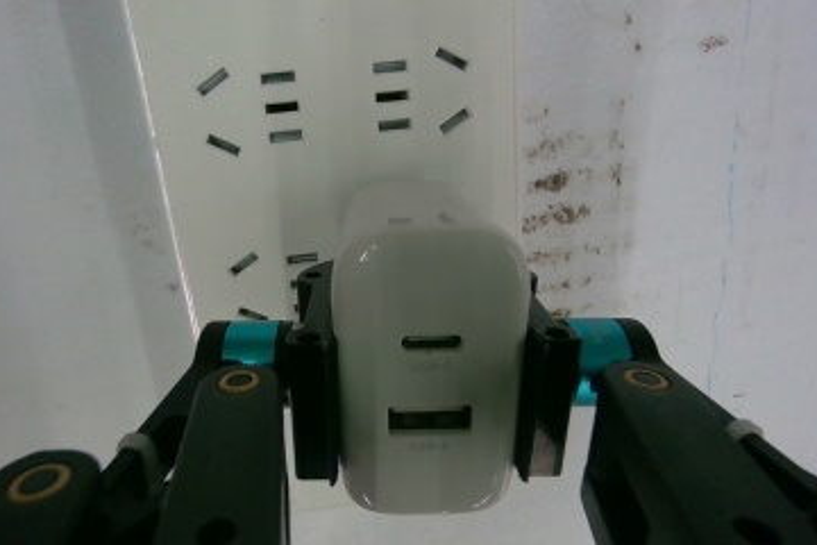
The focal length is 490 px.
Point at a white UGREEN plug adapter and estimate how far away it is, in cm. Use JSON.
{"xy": [430, 284], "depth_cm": 7.5}
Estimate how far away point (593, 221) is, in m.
0.154
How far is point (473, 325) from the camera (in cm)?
7.8
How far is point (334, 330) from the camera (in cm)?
8.1
